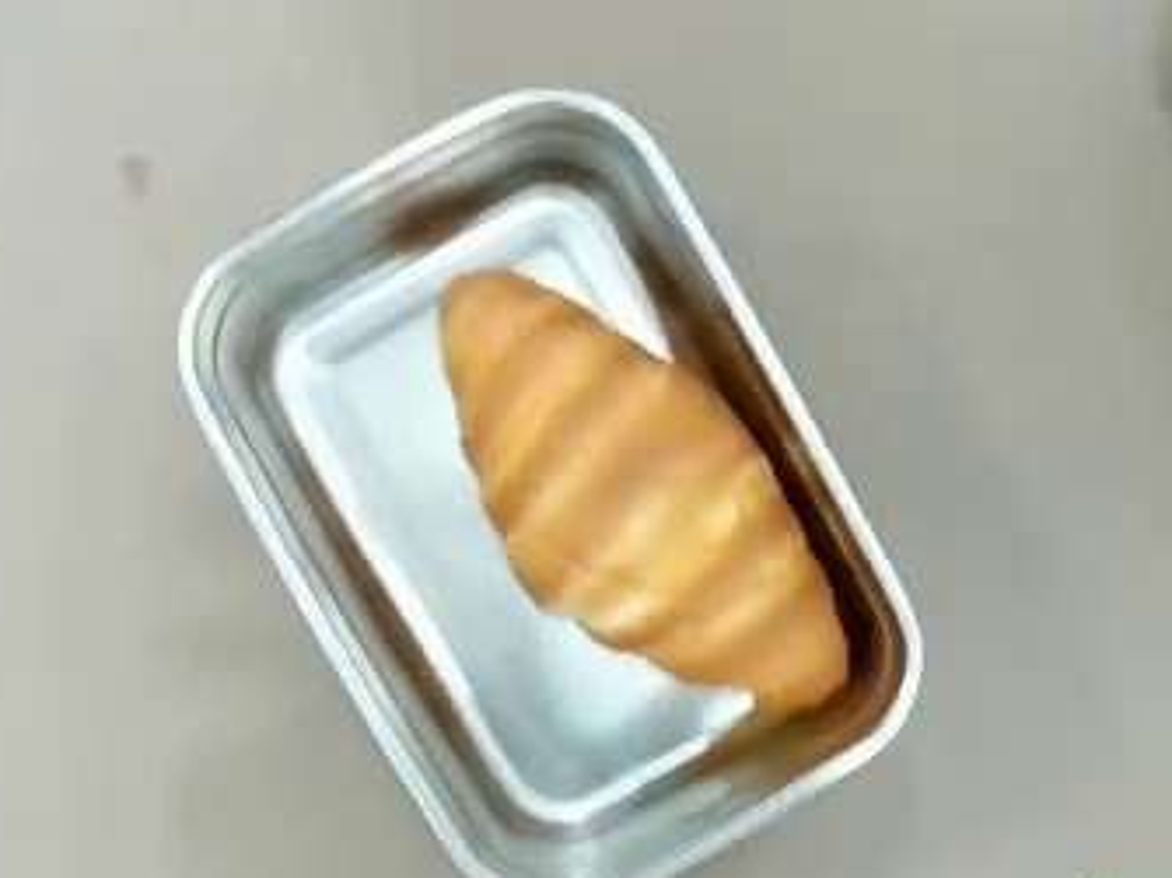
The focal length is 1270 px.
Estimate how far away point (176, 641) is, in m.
0.346
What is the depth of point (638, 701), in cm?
35.6
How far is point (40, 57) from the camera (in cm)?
32.8
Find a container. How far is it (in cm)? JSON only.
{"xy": [572, 771], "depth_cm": 35.7}
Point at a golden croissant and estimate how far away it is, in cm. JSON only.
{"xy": [648, 526], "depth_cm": 30.7}
